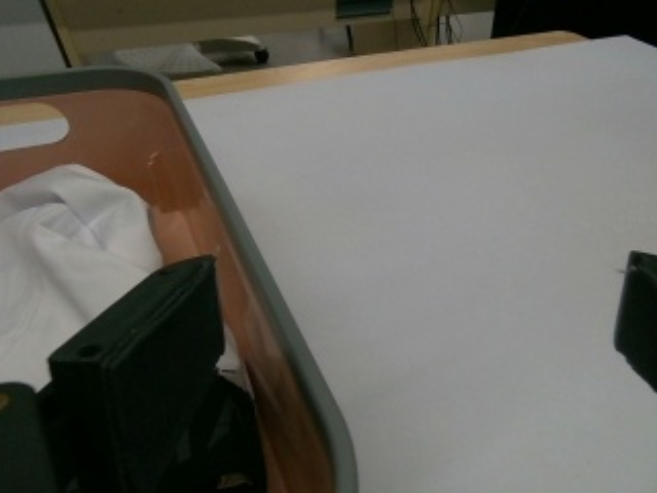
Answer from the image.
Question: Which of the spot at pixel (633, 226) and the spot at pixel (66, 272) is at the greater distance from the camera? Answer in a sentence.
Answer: Between the spot at pixel (66, 272) and the spot at pixel (633, 226), the one that lies farther from the camera is the spot at pixel (633, 226).

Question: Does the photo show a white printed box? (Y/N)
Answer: N

